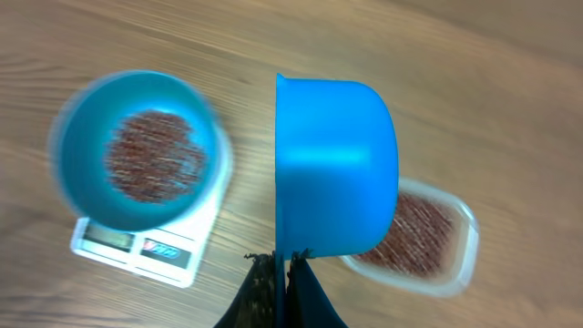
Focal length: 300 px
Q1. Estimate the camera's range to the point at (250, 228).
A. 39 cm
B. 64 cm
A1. A

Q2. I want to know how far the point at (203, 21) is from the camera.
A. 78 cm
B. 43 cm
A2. B

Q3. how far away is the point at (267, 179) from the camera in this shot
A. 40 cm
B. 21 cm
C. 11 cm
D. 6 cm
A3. A

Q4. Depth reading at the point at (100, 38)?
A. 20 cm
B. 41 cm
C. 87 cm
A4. B

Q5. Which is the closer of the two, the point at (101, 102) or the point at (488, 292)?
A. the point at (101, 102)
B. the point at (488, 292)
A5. A

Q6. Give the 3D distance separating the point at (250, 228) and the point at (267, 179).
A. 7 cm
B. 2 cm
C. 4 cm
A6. A

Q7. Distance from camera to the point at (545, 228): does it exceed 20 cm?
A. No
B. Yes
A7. B

